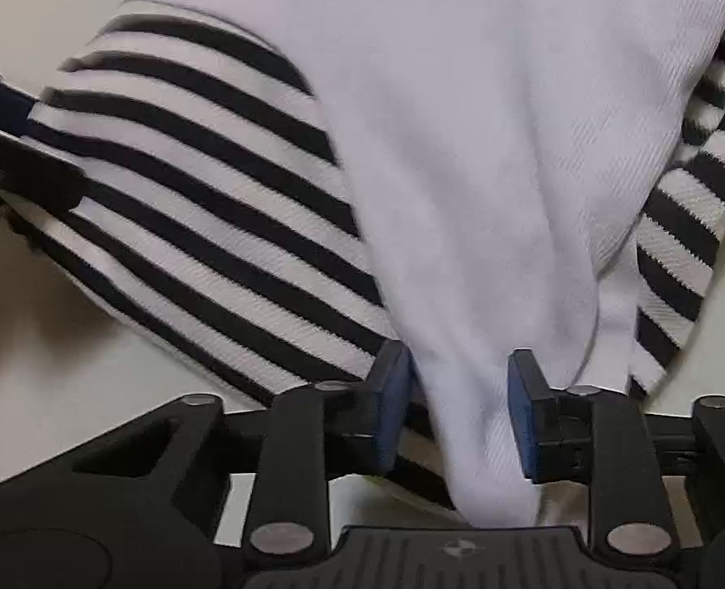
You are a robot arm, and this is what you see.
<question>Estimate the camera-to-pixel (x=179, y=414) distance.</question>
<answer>Estimated at 9 centimeters.</answer>
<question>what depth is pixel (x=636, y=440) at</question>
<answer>It's about 8 centimeters away.</answer>
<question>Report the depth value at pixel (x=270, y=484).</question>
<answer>7 centimeters.</answer>
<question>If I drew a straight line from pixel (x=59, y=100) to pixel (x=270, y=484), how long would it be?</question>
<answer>Somewhere around 20 centimeters.</answer>
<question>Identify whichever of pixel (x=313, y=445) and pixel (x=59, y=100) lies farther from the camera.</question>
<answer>Pixel (x=59, y=100).</answer>
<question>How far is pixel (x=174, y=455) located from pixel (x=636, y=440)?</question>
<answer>Estimated: 6 centimeters.</answer>
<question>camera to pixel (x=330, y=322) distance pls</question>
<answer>Estimated at 19 centimeters.</answer>
